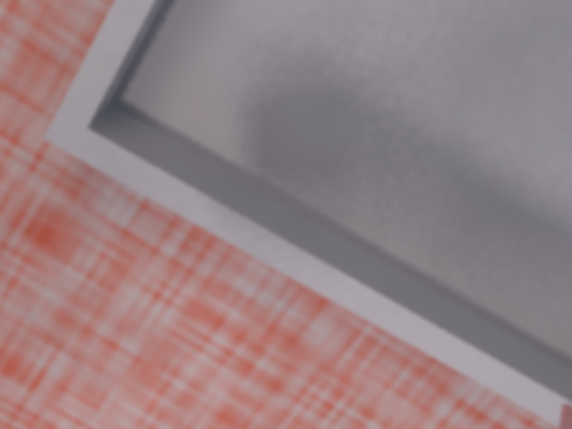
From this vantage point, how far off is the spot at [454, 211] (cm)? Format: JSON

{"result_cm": 24.6}

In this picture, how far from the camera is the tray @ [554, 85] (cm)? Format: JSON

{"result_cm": 23.5}

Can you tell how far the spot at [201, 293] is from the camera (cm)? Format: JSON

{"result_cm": 25.9}

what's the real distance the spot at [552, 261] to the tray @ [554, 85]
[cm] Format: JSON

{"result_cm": 4.7}

